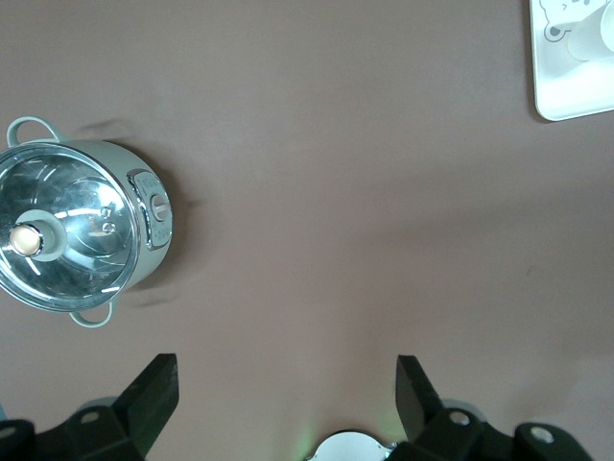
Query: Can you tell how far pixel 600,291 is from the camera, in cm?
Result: I'd say 64.9 cm.
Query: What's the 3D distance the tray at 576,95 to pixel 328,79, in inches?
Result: ~15.3 in
